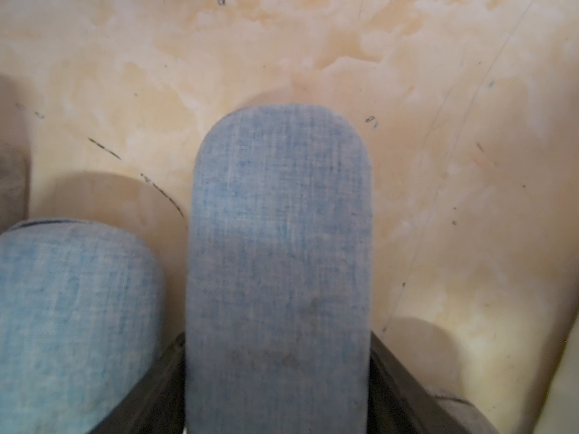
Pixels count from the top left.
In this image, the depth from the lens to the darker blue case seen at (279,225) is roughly 7.6cm.
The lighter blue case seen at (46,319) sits 6.6cm from the camera.
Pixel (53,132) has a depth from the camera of 9.0cm.
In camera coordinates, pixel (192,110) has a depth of 9.8cm.
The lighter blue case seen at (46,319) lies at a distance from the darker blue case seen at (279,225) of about 7.4cm.
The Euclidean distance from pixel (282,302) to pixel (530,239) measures 12.4cm.
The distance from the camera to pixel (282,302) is 7.5cm.
